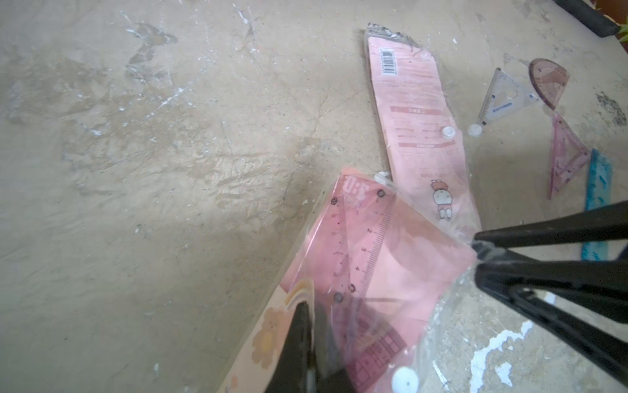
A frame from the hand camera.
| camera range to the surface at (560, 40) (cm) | 35.6 |
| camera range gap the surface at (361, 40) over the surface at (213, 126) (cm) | 7.1 |
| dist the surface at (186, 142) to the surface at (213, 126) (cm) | 2.3 |
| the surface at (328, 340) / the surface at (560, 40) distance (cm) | 56.2 |
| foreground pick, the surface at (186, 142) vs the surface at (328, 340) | surface at (328, 340) |
